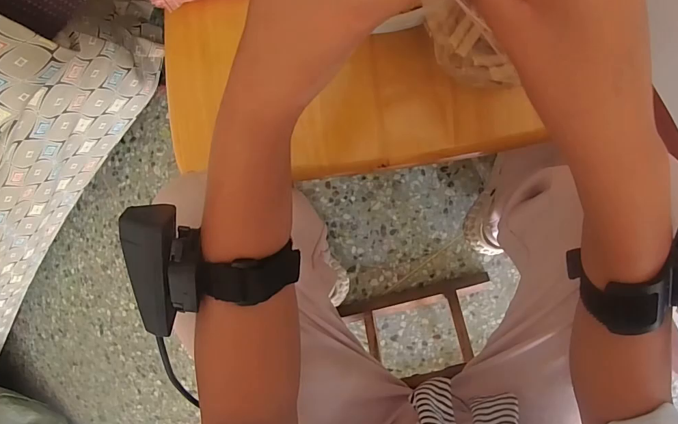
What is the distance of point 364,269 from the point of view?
82.1 centimetres

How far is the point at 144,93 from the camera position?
0.72 m

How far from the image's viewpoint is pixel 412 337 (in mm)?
830

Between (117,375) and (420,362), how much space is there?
0.81 meters

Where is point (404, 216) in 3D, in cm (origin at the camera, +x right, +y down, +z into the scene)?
(12.4, 0.8, 79.6)

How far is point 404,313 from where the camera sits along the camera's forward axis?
2.696ft

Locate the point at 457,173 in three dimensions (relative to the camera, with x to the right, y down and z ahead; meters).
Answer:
(0.223, -0.072, 0.772)

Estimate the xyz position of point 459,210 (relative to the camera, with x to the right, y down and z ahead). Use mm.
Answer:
(228, -3, 778)

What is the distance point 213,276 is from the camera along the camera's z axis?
21.4 centimetres

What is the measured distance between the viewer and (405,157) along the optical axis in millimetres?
352

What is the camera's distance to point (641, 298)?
0.549 feet

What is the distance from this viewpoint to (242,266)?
0.21 m

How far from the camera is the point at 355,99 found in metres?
0.35

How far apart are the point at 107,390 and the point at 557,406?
1.15 metres
